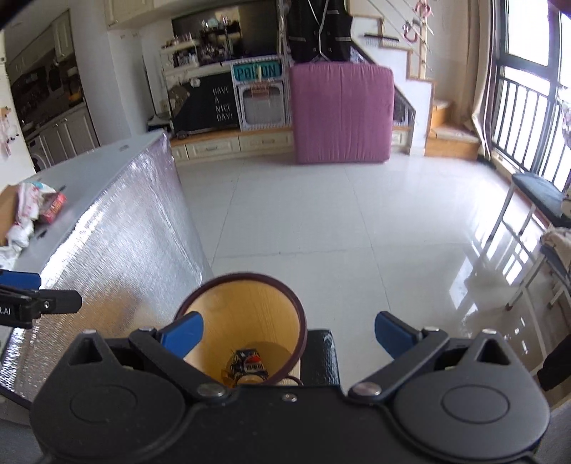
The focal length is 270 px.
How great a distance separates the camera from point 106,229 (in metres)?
0.367

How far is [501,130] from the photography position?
1724 mm

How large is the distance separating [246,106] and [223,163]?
519 millimetres

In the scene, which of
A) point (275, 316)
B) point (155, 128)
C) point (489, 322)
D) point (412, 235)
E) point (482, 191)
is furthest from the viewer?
point (155, 128)

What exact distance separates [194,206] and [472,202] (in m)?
1.889

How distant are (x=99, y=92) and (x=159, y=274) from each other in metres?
2.233

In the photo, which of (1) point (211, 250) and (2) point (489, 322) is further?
(1) point (211, 250)

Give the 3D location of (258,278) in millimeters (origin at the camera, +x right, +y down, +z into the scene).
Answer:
(-64, 58, 518)

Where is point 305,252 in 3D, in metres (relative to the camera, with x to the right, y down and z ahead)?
(0.065, 0.022, 1.294)

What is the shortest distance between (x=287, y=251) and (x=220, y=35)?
1780 mm

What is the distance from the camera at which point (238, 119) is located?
6.198 ft

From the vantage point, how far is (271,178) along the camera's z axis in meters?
1.827

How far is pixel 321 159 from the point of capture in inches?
74.06

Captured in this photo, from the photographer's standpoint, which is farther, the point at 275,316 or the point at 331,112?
the point at 331,112

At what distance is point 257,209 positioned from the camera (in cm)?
157.5

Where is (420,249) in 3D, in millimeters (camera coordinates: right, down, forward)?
(651, 7, 1246)

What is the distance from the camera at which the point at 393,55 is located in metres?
1.475

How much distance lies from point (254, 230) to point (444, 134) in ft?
5.915

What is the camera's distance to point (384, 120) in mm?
1666

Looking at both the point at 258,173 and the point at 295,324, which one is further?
the point at 258,173

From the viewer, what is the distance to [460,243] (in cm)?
124.9

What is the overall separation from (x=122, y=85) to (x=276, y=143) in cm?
148.6

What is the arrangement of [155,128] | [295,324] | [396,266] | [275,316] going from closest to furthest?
[295,324] < [275,316] < [396,266] < [155,128]
